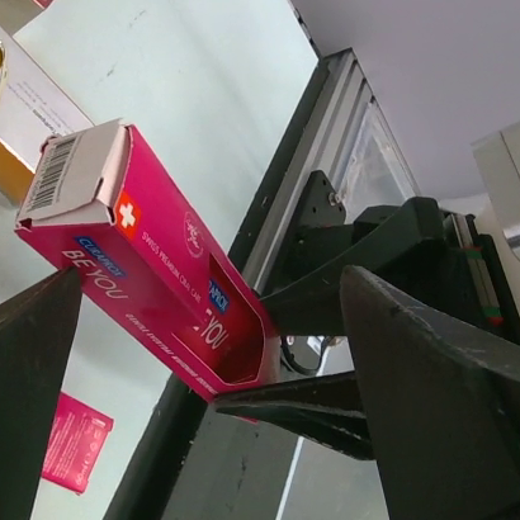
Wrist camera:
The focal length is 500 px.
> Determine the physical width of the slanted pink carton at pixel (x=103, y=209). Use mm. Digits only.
46
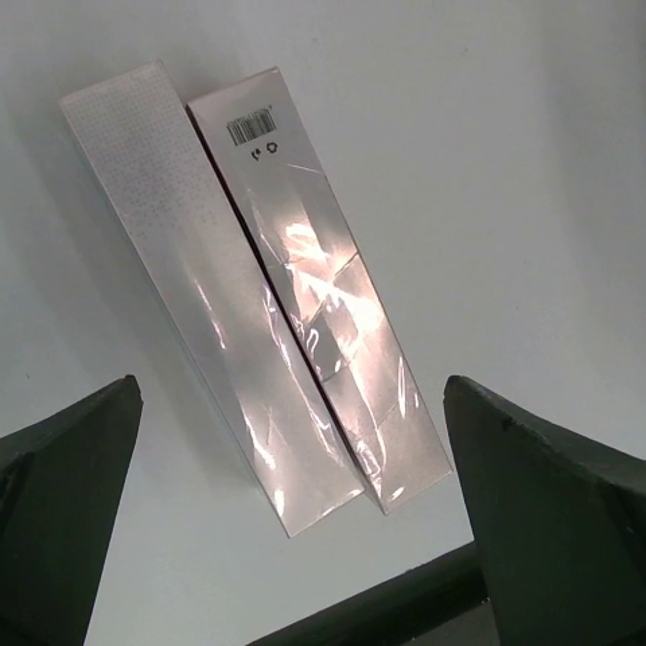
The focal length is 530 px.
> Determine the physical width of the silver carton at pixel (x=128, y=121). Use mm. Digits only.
40
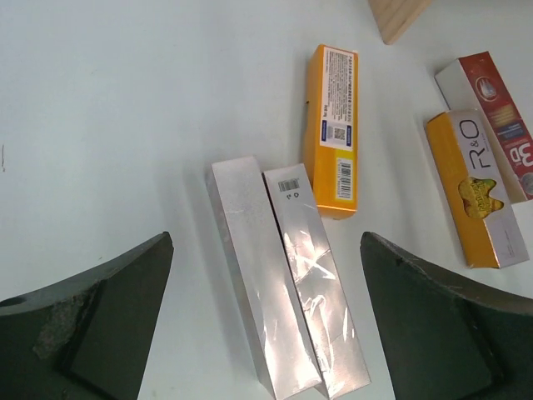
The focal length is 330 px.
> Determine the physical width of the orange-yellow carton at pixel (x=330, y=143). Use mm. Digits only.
53
